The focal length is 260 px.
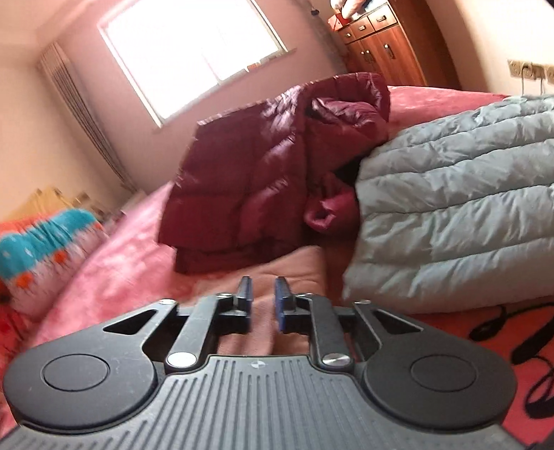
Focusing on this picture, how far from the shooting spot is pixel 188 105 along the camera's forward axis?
6.681 feet

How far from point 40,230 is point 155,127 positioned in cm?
156.9

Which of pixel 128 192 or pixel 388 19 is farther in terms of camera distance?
pixel 128 192

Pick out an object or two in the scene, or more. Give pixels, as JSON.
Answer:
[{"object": "grey puffer jacket", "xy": [460, 200]}, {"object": "maroon puffer jacket", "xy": [261, 172]}]

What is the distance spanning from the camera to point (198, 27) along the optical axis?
1770 millimetres

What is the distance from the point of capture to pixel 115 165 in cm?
205.4

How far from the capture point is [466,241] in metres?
0.141

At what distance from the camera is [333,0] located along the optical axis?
4.123ft

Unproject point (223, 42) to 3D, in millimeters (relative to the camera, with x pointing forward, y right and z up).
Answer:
(1871, -454, 1605)

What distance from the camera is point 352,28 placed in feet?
4.798

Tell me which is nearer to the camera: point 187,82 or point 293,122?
point 293,122

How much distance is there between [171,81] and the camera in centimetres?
197.6

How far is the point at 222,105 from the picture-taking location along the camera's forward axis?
2.072 m

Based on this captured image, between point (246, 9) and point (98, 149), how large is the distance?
1.860 meters

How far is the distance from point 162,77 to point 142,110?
35.5 centimetres

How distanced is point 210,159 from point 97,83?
7.973 feet

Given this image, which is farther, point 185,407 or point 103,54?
point 103,54

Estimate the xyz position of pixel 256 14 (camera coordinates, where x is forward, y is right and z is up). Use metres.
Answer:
(1.754, -0.161, 1.839)
